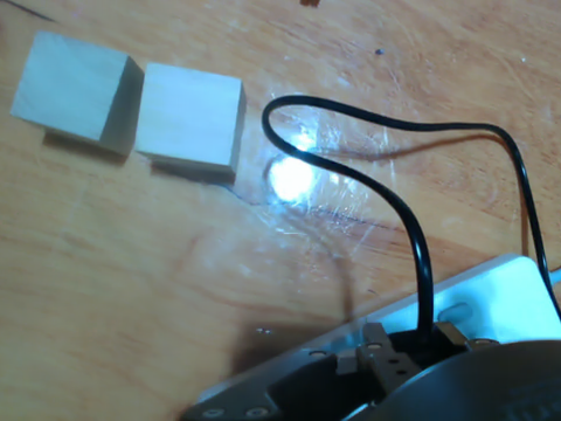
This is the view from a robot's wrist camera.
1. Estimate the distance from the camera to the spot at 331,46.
The spot at 331,46 appears at a camera distance of 0.341 meters.
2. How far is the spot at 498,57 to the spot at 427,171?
The distance separating the spot at 498,57 and the spot at 427,171 is roughly 0.090 meters.
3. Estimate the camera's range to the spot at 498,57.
In this image, the depth of the spot at 498,57 is roughly 0.342 meters.
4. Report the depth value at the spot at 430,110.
The scene depth at the spot at 430,110 is 0.339 meters.
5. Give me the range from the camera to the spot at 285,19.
The estimated depth of the spot at 285,19 from the camera is 0.341 meters.
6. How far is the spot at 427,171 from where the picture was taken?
In camera coordinates, the spot at 427,171 has a depth of 0.337 meters.
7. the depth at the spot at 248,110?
Measured from the camera, the spot at 248,110 is 0.338 meters away.
